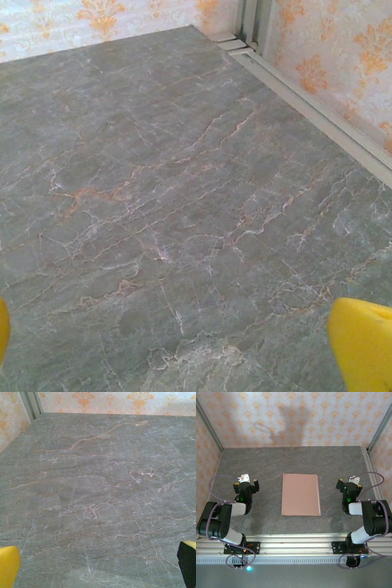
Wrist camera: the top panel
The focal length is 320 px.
**Forward distance along the tool axis, fingertips to the side rail @ (336, 130)? A rough figure will do.**
Approximately 217 mm.

**Does the side rail @ (336, 130) lie on the left-hand or right-hand side of the gripper?**
Right.

